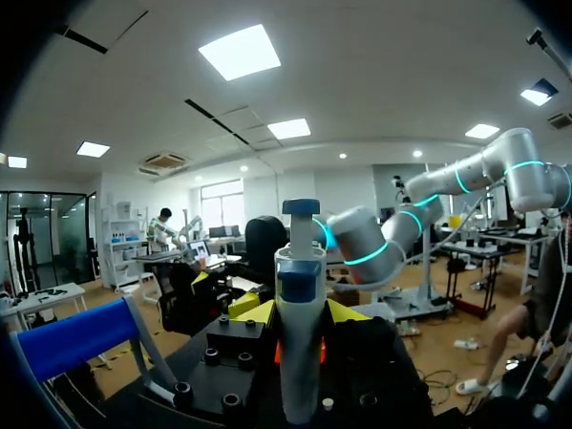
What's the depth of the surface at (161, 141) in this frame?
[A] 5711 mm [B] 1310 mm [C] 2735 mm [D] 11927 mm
C
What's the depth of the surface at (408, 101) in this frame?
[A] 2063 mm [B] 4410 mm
A
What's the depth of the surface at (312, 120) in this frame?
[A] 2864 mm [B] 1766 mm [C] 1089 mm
A
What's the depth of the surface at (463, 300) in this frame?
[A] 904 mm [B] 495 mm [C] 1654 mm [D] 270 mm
C
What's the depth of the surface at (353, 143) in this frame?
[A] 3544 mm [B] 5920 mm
A
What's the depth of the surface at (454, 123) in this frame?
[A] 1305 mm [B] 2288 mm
B
